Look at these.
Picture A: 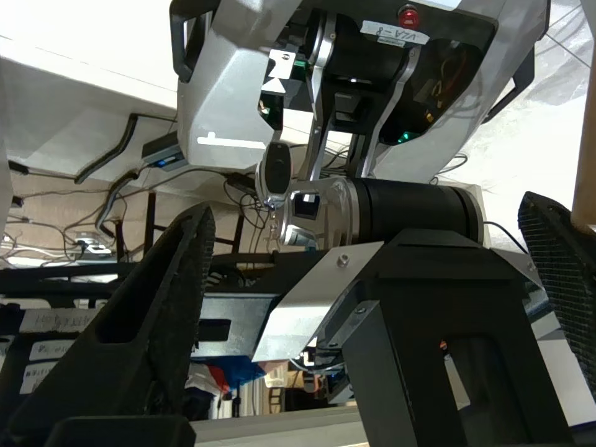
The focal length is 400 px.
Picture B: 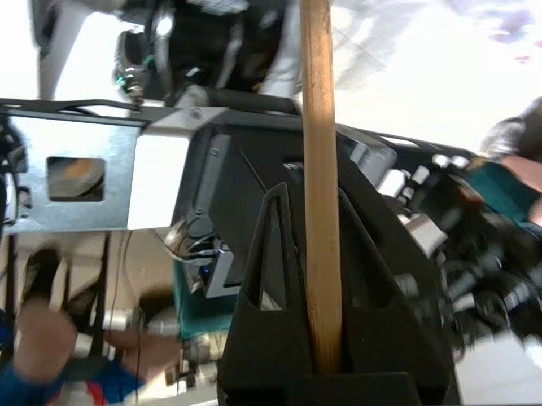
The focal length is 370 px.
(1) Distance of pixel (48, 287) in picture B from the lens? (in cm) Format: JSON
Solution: {"answer_cm": 139.9}
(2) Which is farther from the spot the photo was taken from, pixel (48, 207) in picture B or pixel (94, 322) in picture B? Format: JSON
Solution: {"answer": "pixel (94, 322) in picture B"}
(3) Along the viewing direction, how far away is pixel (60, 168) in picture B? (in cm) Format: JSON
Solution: {"answer_cm": 36.0}
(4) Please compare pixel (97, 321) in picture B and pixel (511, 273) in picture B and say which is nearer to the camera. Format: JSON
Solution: {"answer": "pixel (511, 273) in picture B"}
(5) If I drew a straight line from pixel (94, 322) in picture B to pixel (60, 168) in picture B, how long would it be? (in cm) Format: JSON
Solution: {"answer_cm": 126.4}
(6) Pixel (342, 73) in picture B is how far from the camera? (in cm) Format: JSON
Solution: {"answer_cm": 117.7}
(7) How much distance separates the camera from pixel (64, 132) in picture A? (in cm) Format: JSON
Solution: {"answer_cm": 115.6}
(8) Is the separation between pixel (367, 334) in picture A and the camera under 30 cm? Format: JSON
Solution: {"answer": false}
